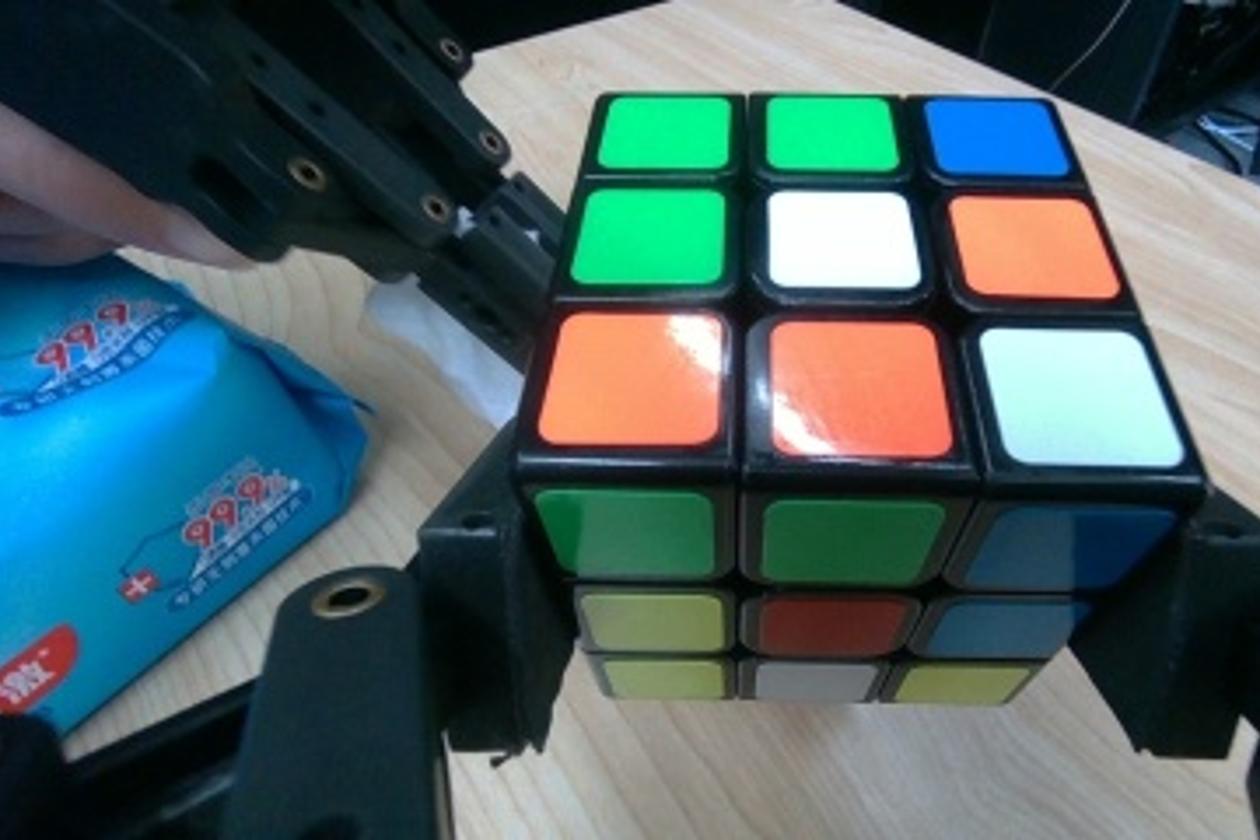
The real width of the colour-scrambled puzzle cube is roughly 1.9 in.
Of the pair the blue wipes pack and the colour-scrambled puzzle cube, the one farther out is the blue wipes pack.
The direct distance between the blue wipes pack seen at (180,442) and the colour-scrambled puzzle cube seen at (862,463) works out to 6.8 in.
